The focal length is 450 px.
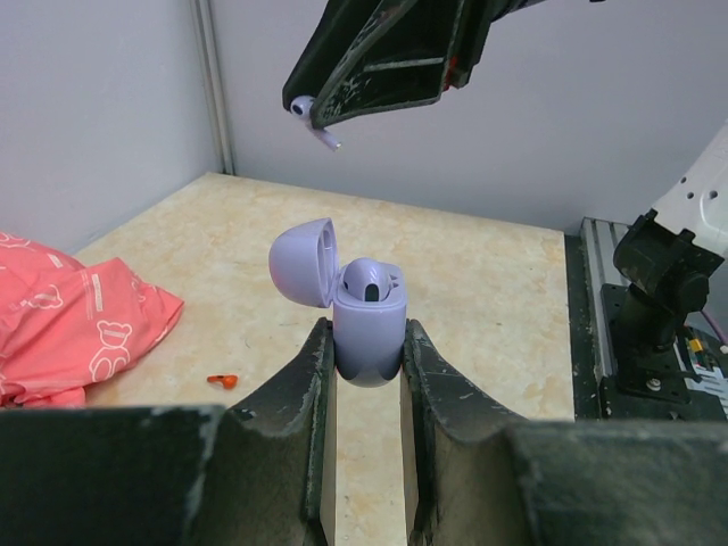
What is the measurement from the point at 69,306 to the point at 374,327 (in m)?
0.449

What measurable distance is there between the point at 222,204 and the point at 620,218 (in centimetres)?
70.5

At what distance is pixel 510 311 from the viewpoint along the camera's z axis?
57.6 cm

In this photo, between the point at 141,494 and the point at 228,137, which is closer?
the point at 141,494

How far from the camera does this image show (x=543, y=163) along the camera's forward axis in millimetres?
755

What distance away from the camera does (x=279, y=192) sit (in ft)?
2.788

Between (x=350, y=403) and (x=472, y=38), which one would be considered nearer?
(x=472, y=38)

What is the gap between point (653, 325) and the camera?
49.0cm

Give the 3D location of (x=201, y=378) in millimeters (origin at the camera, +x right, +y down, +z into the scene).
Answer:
(-179, 111, 471)

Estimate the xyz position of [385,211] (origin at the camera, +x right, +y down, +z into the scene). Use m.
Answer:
(0.027, -0.112, 0.797)

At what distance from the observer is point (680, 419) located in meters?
0.433

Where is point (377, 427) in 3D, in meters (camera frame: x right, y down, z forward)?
(0.007, 0.148, 0.427)

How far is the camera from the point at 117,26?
2.149 ft

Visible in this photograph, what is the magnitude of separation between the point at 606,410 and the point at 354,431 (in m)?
0.257

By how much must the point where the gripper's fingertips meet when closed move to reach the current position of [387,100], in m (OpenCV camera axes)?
(0.008, -0.112, 0.088)

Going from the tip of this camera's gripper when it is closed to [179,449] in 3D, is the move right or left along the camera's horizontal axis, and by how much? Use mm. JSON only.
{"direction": "left", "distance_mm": 16}

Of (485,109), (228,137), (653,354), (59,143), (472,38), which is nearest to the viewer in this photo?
(472,38)

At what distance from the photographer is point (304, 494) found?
0.074 meters

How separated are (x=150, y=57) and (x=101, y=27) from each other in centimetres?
9.7

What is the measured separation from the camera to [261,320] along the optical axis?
55.0cm

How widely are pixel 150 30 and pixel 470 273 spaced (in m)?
0.641

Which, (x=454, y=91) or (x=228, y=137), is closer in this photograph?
(x=454, y=91)

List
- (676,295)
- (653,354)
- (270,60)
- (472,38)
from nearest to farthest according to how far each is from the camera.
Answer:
(472,38)
(676,295)
(653,354)
(270,60)

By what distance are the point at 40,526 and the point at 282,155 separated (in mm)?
936

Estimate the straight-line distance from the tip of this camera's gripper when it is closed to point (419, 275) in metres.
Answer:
0.492

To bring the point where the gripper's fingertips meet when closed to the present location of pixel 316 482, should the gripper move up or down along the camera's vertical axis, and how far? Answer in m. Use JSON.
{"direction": "down", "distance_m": 0.022}

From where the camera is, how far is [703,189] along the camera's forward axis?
409mm
